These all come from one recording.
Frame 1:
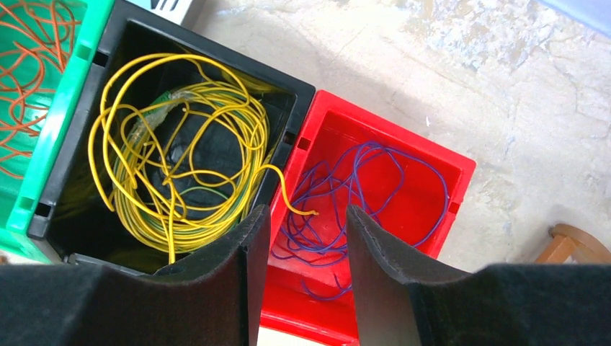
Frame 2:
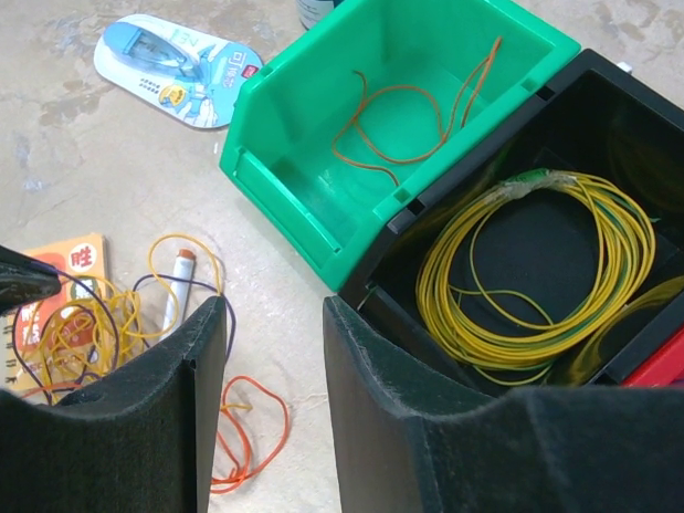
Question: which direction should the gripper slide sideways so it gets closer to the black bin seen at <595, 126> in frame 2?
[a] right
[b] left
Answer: a

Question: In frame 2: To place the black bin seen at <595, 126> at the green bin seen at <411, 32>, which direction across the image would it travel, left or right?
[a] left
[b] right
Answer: a

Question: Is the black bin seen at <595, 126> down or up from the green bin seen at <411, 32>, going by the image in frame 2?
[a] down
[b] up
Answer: a

